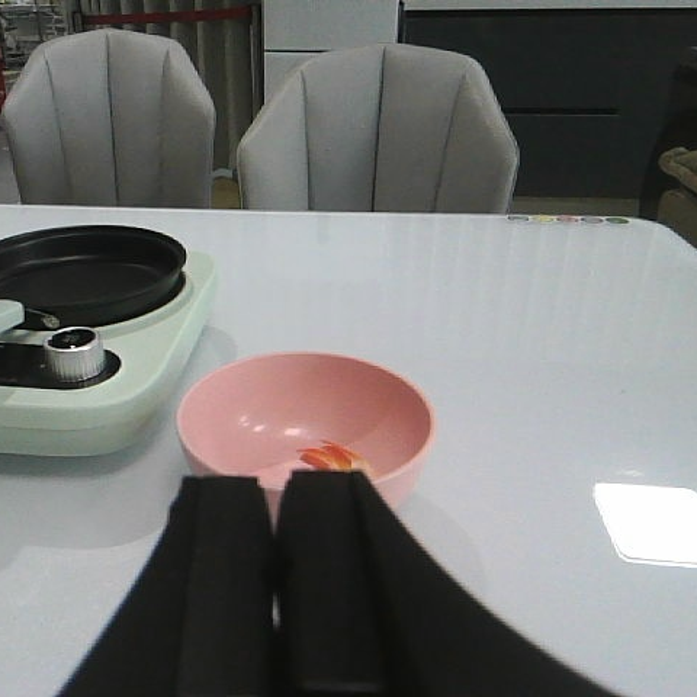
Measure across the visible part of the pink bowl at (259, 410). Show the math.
True size ≈ 12.7 cm
Edges: (181, 439), (433, 423)
Size in pixels = √((433 - 181)² + (439 - 423)²) = 253 px
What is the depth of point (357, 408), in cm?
41.8
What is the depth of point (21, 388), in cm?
39.2
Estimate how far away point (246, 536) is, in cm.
9.4
